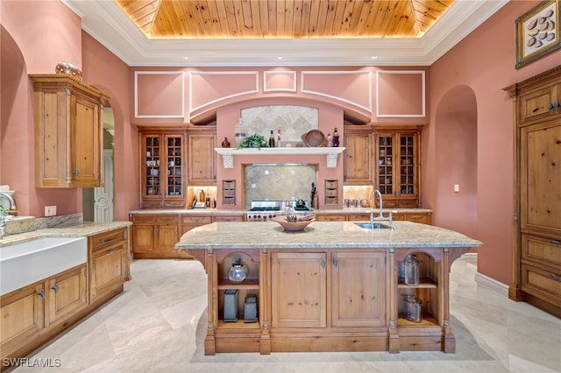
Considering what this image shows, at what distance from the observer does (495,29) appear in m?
3.43

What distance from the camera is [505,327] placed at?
8.30 ft

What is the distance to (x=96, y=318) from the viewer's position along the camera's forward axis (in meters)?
2.76

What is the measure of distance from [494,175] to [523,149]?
55 centimetres

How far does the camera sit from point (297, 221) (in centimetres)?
251

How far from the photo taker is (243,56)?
4707mm

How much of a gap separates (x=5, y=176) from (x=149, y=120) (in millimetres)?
2589

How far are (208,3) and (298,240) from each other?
445 centimetres

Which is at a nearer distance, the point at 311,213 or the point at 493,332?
the point at 493,332

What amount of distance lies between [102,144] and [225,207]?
7.55 feet

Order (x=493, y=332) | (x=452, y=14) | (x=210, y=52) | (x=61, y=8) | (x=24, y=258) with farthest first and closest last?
(x=210, y=52) → (x=452, y=14) → (x=61, y=8) → (x=493, y=332) → (x=24, y=258)

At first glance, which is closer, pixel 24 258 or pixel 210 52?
pixel 24 258

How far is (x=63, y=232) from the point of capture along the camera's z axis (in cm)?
271

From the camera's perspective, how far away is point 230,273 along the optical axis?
2.20 meters

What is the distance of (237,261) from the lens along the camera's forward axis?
2.31m

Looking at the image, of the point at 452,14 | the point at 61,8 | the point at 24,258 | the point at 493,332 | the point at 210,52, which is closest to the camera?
the point at 24,258

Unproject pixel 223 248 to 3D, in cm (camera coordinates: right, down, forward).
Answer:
(-45, 49, 208)

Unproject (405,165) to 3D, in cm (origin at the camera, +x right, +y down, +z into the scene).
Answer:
(256, -44, 532)

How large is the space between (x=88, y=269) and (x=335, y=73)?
4857 millimetres

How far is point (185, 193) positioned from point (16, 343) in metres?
3.46

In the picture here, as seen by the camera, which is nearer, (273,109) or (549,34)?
(549,34)

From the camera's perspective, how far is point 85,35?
376 cm

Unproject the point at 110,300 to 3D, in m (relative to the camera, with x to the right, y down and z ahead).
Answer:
(-2.08, 1.40, 3.18)
